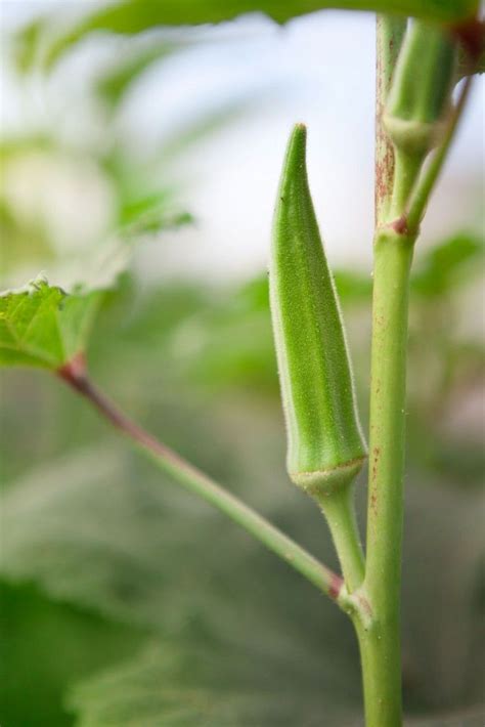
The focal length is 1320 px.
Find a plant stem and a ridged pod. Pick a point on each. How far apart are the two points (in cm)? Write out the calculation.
Plant stem: pixel (207, 486), depth ≈ 34.8 cm
Ridged pod: pixel (309, 342), depth ≈ 32.5 cm
Offset across the image ≈ 4.6 cm
Depth offset = 34.8 - 32.5 = 2.3 cm
Distance = √(offset across the image² + depth offset²) = √(4.6² + 2.3²) = 5.1 cm
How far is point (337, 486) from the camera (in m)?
0.328
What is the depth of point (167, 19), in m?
0.266
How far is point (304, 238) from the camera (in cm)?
32.6
